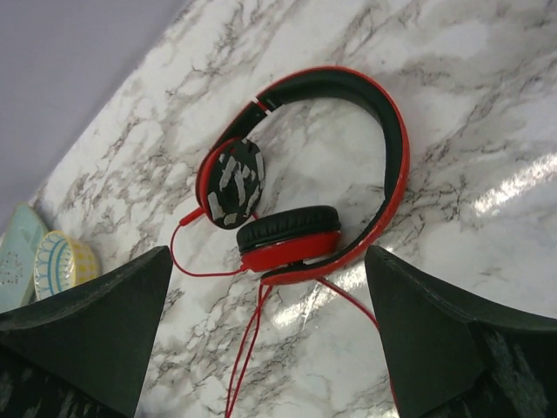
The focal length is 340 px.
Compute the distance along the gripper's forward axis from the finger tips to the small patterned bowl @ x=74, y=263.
0.163 metres

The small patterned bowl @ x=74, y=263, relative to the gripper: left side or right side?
left

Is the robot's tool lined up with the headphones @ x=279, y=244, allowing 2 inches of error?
no

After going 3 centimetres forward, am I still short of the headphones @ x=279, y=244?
yes

